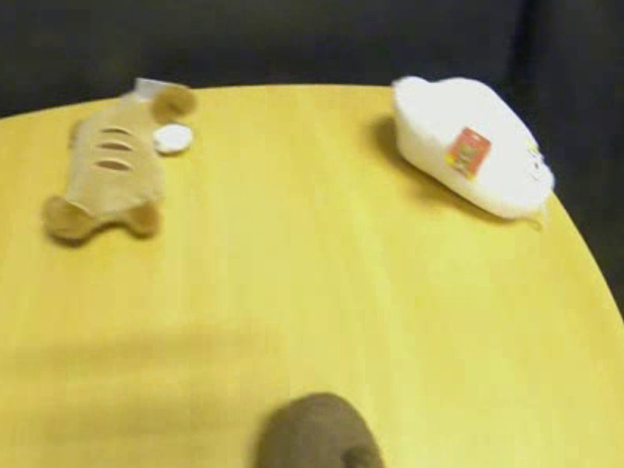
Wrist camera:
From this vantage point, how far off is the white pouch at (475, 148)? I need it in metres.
Estimated at 0.468 m.
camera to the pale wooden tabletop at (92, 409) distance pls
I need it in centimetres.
It's roughly 34.7 cm from the lens.
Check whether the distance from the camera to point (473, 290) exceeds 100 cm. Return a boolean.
false
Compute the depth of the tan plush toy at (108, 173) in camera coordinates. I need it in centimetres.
Approximately 46.3 cm.
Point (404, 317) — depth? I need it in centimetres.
43.5 cm or so.
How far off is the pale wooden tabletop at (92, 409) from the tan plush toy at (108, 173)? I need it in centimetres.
roughly 25.5 cm
